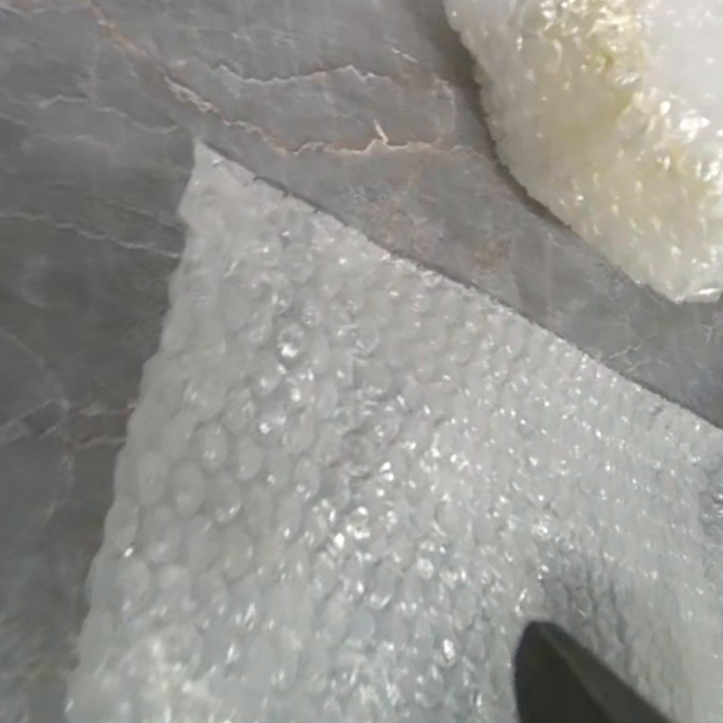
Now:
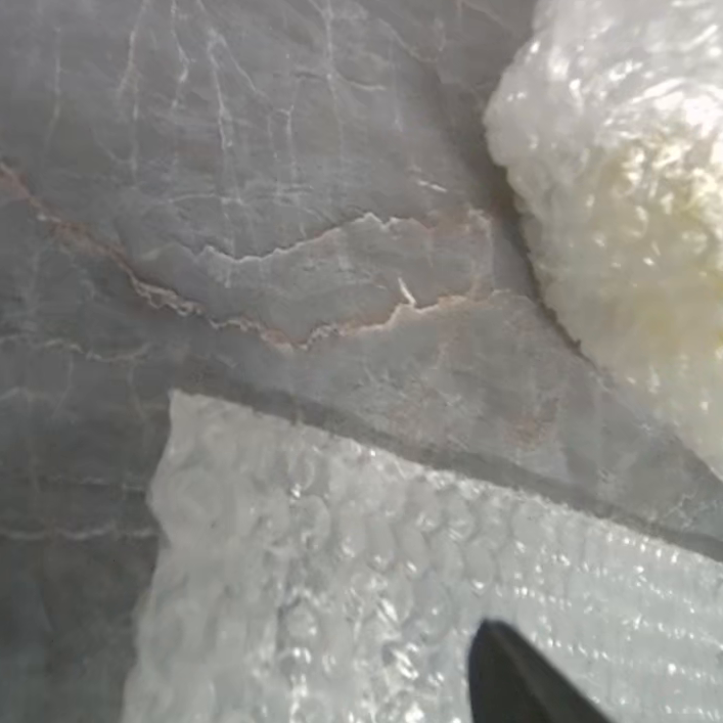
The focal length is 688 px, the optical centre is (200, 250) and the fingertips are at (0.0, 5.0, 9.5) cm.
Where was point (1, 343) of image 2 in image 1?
[73, 102]
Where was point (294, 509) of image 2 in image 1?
[285, 249]
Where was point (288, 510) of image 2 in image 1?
[281, 249]
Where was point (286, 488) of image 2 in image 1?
[279, 232]
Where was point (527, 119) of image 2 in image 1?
out of view
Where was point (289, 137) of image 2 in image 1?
out of view
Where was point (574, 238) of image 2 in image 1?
[511, 79]
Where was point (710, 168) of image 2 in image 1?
[607, 4]
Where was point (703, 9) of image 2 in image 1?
out of view
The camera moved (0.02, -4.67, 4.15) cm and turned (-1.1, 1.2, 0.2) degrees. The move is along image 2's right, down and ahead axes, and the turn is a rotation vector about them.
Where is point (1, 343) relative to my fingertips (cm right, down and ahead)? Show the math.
Match in image 1: (73, 102)
Lens distortion: small
Without the rotation = (73, 102) rotated by (1.1, -1.2, -0.2) degrees = (57, 88)
Shift in y = 88 - 343 = -255 px
Pixels from centre = 88 - 250 = -162 px
Depth = (focal length · move down - pixels from centre · move ahead) / shift = (688 · (-4.67) - (-162) · 4.15) / (-255) = (-3212.96 - (-672.3)) / (-255) = -2540.66 / (-255) = 10.0 cm
Right of the camera = (x - centre x) · depth / focal length = (1 - 200) · 10.0 / 688 = -2.9 cm
Down from the camera = (y - centre y) · depth / focal length = (343 - 250) · 10.0 / 688 = 1.4 cm
From the fingertips = (right, down, depth) - fingertips = (-2.9, 1.4, 10.0) - (0.0, 5.0, 9.5) = (-2.9, -3.6, 0.5) cm
Would closing now pinch that exact spot? no
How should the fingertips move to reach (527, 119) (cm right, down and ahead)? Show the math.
Match in image 1: out of view, so can't triangulate
Depth ≈ 14.6 cm
Right of the camera ≈ 6.9 cm
Down from the camera ≈ -2.6 cm
From the fingertips = (right, down, depth) - fingertips = (6.9, -2.6, 14.6) - (0.0, 5.0, 9.5) = (6.9, -7.6, 5.1) cm
Would closing now pinch that exact spot? no
